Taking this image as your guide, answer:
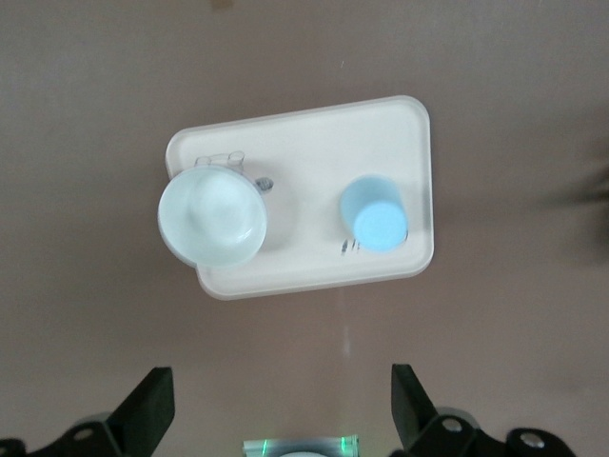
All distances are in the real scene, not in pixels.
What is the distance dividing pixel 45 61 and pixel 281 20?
0.264 metres

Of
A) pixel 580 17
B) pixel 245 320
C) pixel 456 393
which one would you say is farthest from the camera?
pixel 456 393

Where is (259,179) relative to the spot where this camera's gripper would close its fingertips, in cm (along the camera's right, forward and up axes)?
(-4.8, 28.1, 12.6)

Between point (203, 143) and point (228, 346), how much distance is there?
28.8 cm

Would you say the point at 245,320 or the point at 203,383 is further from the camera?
the point at 203,383

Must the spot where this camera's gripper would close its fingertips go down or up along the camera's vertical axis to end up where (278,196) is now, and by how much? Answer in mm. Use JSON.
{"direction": "up", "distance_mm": 106}

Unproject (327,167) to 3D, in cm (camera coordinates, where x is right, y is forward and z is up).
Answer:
(2.4, 43.8, 7.8)

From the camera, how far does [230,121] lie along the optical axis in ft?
1.386

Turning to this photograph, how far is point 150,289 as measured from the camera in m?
0.502

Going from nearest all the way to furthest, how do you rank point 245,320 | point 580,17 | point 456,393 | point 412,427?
point 412,427
point 580,17
point 245,320
point 456,393

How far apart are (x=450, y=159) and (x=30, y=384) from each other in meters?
0.688

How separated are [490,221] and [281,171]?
268mm

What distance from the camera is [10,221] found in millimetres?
470

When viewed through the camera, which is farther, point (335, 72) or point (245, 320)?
point (245, 320)

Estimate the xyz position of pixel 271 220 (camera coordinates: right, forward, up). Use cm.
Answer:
(-4.5, 46.3, 1.5)

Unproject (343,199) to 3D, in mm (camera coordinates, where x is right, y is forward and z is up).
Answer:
(42, 439, 39)

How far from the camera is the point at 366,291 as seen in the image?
49.9 centimetres

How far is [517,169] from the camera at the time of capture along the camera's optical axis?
437 millimetres

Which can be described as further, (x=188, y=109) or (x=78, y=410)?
(x=78, y=410)

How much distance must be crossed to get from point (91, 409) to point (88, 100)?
0.471 m

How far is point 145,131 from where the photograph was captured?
428 mm

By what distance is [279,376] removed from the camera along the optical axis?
0.552 meters

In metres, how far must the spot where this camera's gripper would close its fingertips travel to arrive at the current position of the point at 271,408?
0.465

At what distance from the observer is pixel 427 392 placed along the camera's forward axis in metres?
0.558

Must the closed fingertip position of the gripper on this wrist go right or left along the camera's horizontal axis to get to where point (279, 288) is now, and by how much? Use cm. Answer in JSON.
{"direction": "left", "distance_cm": 2.8}

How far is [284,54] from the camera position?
0.397m

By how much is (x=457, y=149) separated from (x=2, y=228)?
580 mm
